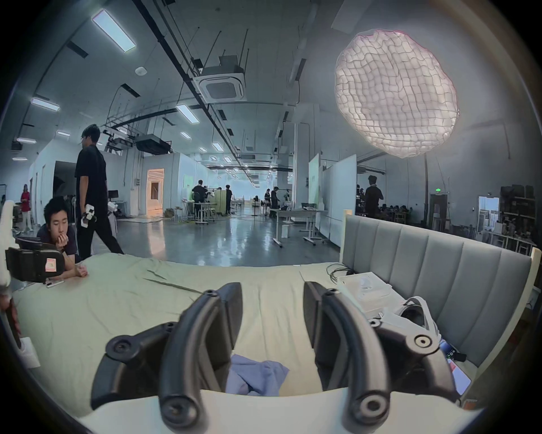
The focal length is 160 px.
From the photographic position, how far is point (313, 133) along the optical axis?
232.54 inches

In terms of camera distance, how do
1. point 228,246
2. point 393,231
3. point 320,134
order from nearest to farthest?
point 393,231
point 228,246
point 320,134

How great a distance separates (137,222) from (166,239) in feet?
9.50

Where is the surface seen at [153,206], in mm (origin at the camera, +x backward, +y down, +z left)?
(-6376, -533, 5641)

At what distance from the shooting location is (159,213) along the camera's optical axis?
6431 millimetres

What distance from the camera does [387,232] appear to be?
645 millimetres

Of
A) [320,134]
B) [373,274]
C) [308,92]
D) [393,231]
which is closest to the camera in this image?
[393,231]

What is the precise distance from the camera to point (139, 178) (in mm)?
5884

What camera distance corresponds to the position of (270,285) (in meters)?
0.79

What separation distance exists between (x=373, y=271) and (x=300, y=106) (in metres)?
4.70

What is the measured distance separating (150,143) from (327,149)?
767.5 cm

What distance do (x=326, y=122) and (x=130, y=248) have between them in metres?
7.98

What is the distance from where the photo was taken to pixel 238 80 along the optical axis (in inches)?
92.92

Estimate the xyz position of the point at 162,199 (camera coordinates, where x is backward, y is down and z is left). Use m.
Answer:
(-6.319, -0.811, 4.981)

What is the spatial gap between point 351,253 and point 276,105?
6.76 meters

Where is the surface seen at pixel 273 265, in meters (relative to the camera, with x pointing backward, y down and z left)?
(-2.271, 0.696, -0.041)

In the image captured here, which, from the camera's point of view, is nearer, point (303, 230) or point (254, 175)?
point (303, 230)

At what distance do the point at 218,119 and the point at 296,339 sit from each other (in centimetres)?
731.8

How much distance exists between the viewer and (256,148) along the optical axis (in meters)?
7.48

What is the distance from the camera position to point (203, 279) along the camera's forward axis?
0.78 meters

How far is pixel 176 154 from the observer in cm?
627.3

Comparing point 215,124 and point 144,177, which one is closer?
point 215,124

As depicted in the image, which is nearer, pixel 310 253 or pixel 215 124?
pixel 310 253
